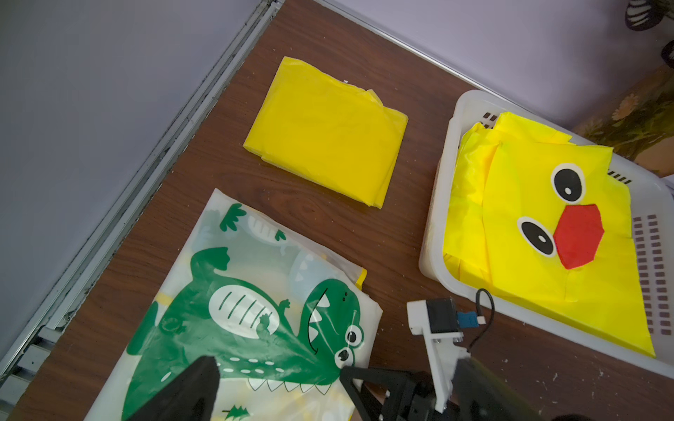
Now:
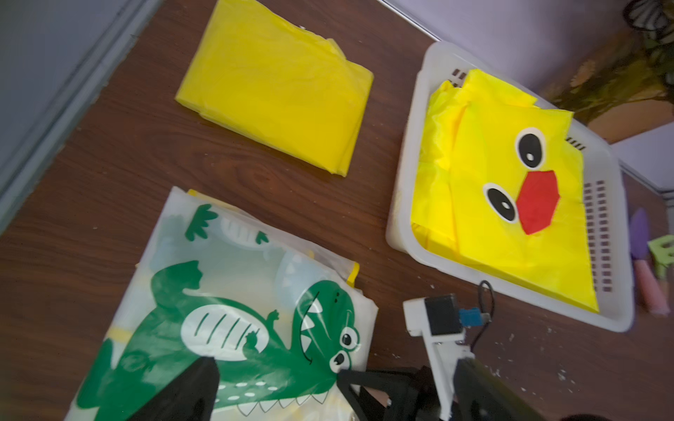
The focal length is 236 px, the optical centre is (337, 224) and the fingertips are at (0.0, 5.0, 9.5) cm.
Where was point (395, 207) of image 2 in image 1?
[428, 238]
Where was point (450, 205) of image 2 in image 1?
[483, 237]
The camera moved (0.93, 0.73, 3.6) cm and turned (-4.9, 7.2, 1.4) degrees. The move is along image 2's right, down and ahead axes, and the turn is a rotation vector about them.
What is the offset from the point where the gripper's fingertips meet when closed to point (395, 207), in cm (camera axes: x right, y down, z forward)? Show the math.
Same point in image 1: (428, 238)
Lens distortion: small, but non-square pixels can throw off triangulation
Depth by eye ≈ 24.7 cm
Right of the camera ≈ 6.2 cm
Down from the camera ≈ -1.7 cm
From the fingertips = (right, down, depth) − fingertips = (6.2, -1.7, 24.7) − (0.0, 5.0, 9.5) = (6.2, -6.7, 15.2) cm
If I closed now, would that point be between the fingertips? no
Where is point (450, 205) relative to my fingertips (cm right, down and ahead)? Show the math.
Same point in image 1: (483, 237)
Lens distortion: small
Corrected for the turn = (483, 237) rotated by (4.9, -7.2, -1.4) degrees = (445, 214)
Parallax in y = 214 − 205 = 9 px, too small to triangulate
Depth by eye ≈ 30.0 cm
Right of the camera = (x − centre x) × depth / focal length = (450 − 337) × 30.0 / 236 = 14.4 cm
Down from the camera = (y − centre y) × depth / focal length = (205 − 224) × 30.0 / 236 = -2.4 cm
From the fingertips = (right, down, depth) − fingertips = (14.4, -2.4, 30.0) − (0.0, 5.0, 9.5) = (14.4, -7.4, 20.5) cm
If I closed now, would that point be between the fingertips? no
